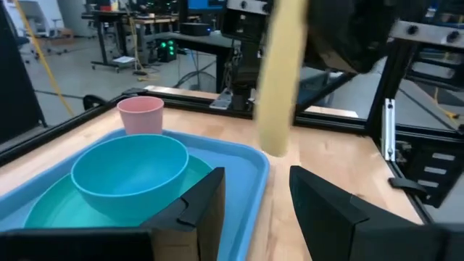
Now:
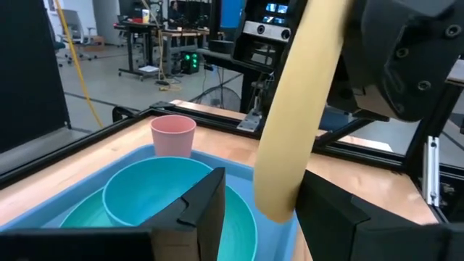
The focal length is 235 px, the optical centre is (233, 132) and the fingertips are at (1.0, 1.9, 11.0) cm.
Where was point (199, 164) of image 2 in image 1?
[171, 140]
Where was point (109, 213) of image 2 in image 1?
[82, 189]
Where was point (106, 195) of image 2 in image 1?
[74, 173]
